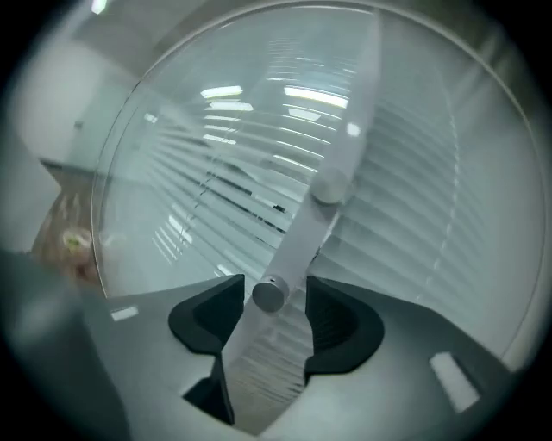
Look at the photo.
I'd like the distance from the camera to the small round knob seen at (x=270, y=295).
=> 10.1cm
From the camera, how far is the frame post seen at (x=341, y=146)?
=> 10.8cm
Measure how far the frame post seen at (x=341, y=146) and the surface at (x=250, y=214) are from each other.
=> 12.7cm
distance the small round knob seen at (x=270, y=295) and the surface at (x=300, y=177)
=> 12.6cm
